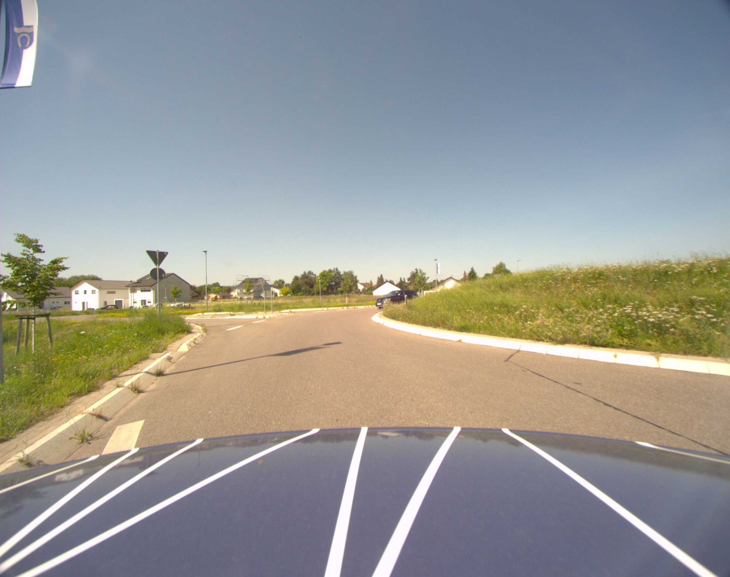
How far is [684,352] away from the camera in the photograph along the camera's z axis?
15.6ft

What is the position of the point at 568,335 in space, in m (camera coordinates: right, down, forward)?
(4.52, 1.05, 6.07)

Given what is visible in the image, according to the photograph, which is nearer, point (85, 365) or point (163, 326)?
point (85, 365)

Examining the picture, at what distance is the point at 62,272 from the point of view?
973 centimetres

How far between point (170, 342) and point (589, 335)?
36.3 feet

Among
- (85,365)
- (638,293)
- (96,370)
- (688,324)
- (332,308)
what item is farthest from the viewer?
(332,308)

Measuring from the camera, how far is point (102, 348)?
23.3ft

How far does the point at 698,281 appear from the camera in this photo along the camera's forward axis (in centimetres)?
763

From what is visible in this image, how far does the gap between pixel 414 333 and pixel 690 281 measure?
25.7 feet

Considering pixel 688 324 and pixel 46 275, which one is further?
pixel 46 275

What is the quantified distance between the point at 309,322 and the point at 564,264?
13007mm

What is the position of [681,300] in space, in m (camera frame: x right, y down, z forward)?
(8.08, 0.30, 7.00)

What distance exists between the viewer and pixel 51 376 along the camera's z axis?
497 centimetres

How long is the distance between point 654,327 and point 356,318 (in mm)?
12210

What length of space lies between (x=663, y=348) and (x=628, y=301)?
1.64 m

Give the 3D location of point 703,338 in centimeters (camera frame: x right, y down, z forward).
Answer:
(587, 87, 475)

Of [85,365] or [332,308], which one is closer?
[85,365]

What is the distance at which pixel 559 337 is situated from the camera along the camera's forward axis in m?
5.96

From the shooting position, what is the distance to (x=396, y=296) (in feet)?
80.0

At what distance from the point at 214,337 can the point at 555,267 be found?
50.0 feet

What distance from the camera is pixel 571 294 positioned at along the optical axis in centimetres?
822

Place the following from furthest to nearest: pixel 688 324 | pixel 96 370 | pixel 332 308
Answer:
pixel 332 308, pixel 688 324, pixel 96 370

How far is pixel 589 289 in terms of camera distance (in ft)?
32.7
